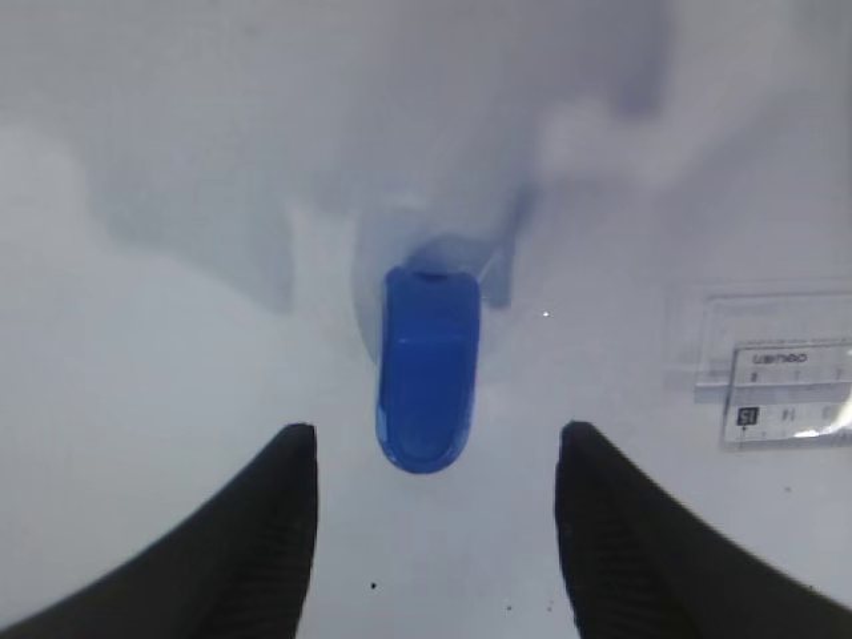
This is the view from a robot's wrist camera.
Prompt: In the gripper's own coordinates, how far up or down is the small blue pencil sharpener at [430, 340] from its approach axis?
(a) 20mm down
(b) 20mm up
Response: b

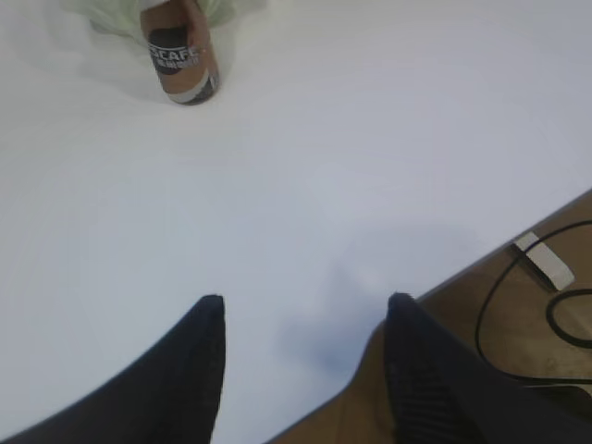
Prompt: In the gripper's own coordinates, how far up or down is the bottle at [176, 30] from its approach axis?
(a) 73mm up
(b) 73mm down
Response: a

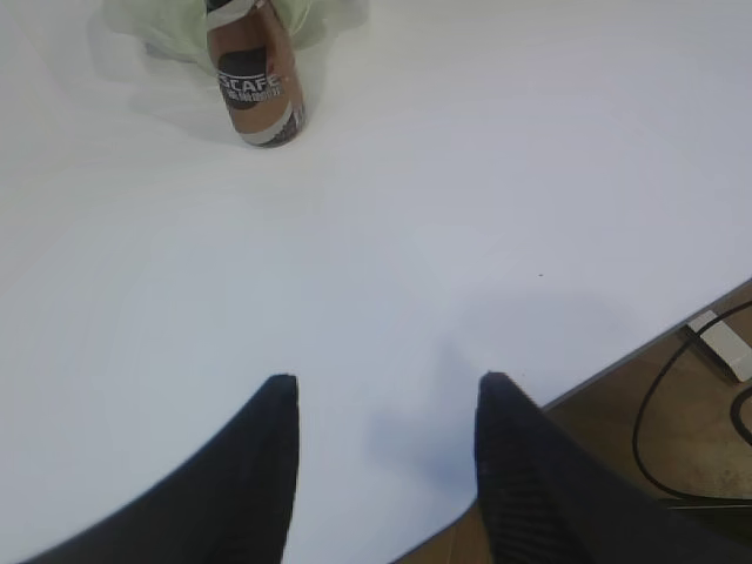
Prompt: In the gripper's own coordinates, how far up or down is the bottle at [249, 41] from its approach axis?
(a) 71mm up
(b) 71mm down
Response: a

